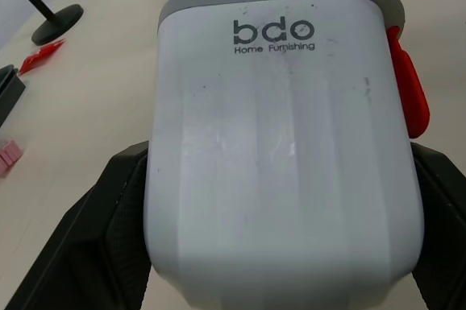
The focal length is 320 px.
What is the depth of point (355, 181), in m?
0.063
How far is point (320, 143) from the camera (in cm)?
6.5
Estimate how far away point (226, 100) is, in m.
0.071
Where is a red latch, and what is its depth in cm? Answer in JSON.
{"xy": [408, 92], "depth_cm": 8.8}
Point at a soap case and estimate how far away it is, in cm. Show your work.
Position in the image: (279, 136)
Opposite edges: (147, 160), (408, 140)
Span in pixels = √((408 - 147)² + (160 - 140)²) = 262 px
Physical span ≈ 5.8 cm
Distance from the camera = focal length · physical span / span in pixels = 320 · 5.8 / 262 = 7.1 cm
